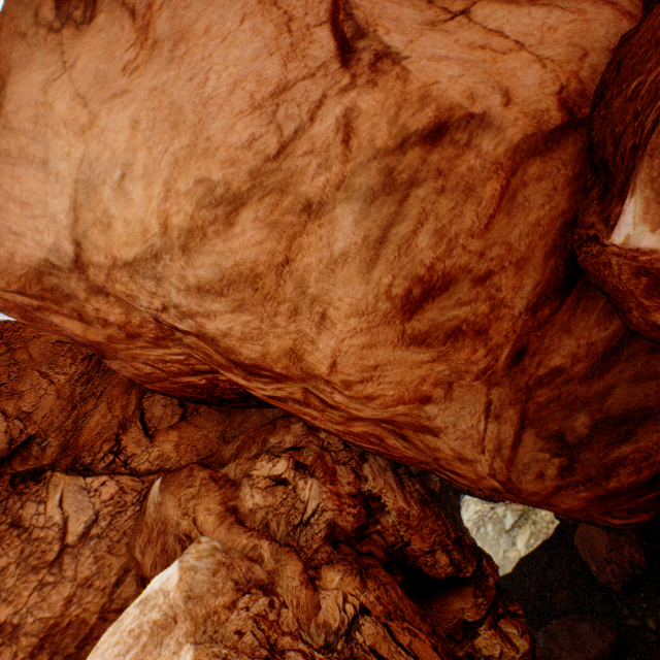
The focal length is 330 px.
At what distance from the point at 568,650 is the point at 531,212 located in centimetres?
2561

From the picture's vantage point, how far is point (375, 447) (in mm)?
11234

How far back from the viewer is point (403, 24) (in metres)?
6.61

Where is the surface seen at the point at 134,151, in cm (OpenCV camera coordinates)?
(-377, -345, 637)

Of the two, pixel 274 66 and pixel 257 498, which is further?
pixel 257 498

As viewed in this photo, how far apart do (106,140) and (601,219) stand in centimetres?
915

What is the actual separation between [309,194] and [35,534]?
15.7 m

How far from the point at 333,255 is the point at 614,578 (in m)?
26.5

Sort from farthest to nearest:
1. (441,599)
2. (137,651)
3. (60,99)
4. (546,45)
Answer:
(441,599) → (137,651) → (60,99) → (546,45)

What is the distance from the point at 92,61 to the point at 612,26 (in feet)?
33.4

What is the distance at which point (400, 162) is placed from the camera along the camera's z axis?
6059mm

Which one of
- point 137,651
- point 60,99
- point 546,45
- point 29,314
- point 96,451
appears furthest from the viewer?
point 96,451

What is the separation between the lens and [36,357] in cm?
1767

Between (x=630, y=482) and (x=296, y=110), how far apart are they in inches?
422

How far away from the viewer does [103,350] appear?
13.1 meters

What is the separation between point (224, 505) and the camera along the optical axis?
446 inches

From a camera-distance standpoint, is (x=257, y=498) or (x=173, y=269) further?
(x=257, y=498)

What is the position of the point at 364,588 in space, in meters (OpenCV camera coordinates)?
(1.02, 7.62, 9.73)

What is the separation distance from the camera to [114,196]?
6.57 m

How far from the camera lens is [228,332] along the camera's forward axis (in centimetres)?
731

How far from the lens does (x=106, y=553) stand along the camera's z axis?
489 inches

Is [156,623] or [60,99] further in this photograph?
[156,623]

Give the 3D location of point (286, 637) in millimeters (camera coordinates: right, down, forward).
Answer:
(-1088, 7645, 8195)
